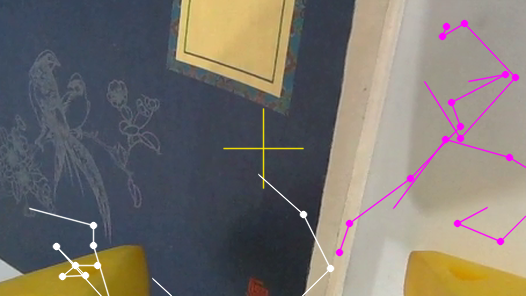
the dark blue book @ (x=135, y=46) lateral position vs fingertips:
3.3 centimetres to the left
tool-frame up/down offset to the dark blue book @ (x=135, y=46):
3.8 centimetres up
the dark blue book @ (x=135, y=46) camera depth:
10.6 centimetres
